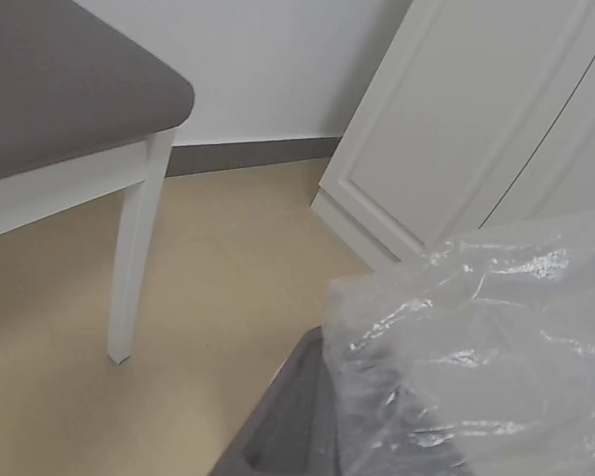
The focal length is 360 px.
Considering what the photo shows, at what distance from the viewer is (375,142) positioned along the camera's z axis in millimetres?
819

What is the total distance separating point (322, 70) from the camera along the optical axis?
95.6cm

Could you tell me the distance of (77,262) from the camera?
2.003 feet

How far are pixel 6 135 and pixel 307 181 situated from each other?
3.308 feet

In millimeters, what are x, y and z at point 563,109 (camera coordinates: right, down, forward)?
(485, -212, 519)

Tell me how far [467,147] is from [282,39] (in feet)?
1.650

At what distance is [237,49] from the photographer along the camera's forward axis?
0.729 meters

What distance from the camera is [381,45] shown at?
1.022 metres

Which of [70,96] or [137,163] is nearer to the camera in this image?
[70,96]

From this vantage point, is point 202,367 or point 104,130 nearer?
point 104,130

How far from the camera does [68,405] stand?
450 millimetres

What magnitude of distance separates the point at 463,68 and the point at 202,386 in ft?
2.461

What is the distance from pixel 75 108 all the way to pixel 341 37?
2.906 feet

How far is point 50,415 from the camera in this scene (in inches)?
16.90

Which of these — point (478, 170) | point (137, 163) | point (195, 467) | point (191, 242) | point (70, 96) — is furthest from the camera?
point (191, 242)

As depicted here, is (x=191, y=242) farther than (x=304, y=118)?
No

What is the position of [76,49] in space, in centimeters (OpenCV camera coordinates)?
(-18.5, -14.1, 24.3)

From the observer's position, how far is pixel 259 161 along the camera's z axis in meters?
1.079

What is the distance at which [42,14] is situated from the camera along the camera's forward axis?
10.31 inches

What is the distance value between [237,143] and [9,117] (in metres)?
0.822

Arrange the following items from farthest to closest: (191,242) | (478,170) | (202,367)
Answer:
(191,242) → (478,170) → (202,367)

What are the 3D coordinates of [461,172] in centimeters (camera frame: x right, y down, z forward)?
(34.0, -12.7, 69.5)

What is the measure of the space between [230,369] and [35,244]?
40.2 centimetres
